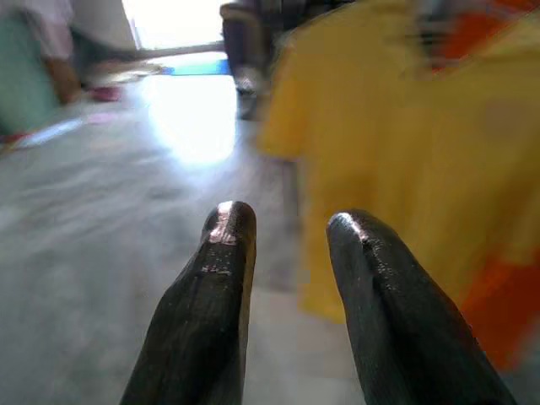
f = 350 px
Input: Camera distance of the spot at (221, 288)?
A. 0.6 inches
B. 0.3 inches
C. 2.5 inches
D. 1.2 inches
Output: C
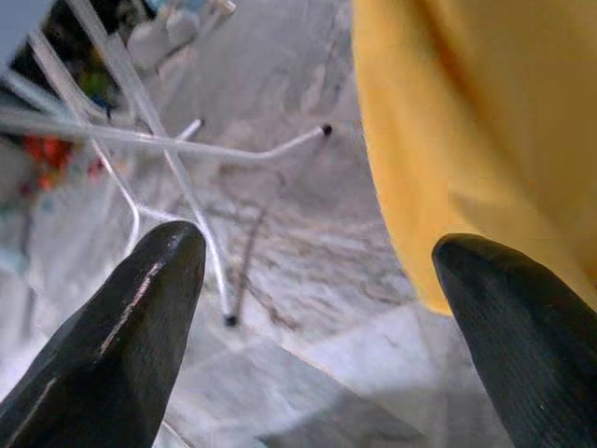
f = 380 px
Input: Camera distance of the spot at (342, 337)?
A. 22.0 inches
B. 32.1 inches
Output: B
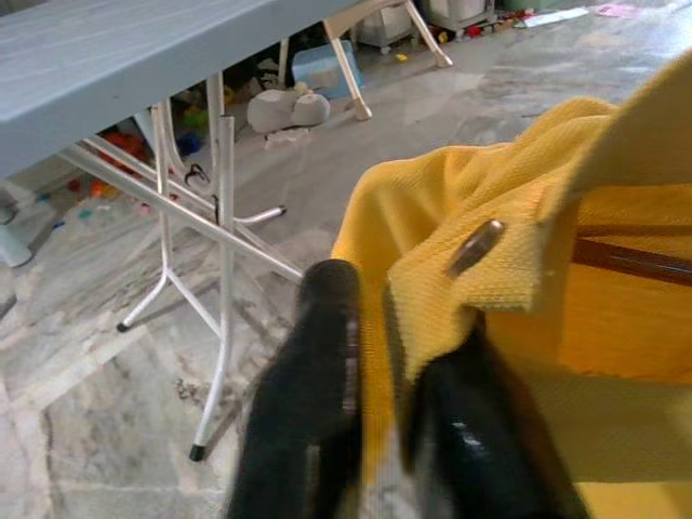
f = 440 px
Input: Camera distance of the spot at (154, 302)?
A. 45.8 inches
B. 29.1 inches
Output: A
